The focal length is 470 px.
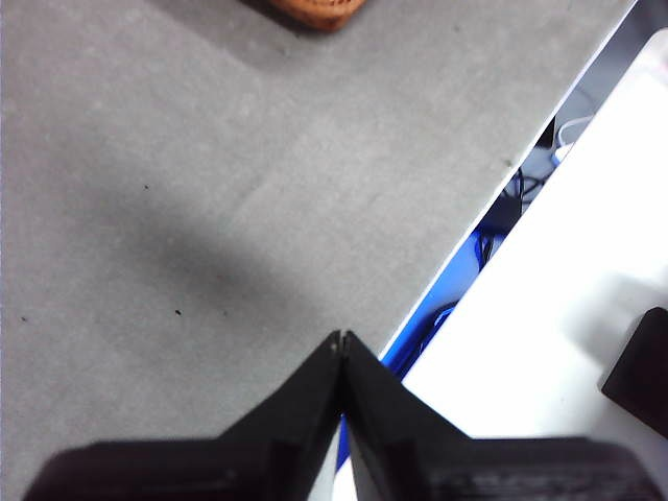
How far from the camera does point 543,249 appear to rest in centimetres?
39.8

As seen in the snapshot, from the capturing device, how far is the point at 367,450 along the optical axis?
0.286ft

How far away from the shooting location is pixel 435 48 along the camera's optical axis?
1.541 ft

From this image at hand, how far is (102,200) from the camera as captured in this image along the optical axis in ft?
1.382

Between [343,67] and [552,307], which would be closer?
[552,307]

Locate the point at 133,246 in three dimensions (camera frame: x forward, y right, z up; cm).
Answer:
(40.7, -17.8, 0.4)

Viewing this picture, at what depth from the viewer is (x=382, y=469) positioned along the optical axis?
75 millimetres

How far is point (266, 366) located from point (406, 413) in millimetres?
301

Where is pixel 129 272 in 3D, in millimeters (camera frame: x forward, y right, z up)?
(399, -178, -18)

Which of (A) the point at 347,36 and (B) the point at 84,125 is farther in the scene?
(A) the point at 347,36

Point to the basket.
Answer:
[313,10]

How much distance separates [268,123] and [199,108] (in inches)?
2.69

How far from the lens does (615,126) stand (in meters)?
0.439

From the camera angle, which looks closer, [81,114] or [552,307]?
[552,307]

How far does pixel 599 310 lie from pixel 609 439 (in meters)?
0.097

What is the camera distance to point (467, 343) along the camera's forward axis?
37.4 cm

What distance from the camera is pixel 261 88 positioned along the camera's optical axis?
45.6cm

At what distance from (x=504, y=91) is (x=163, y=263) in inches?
13.77
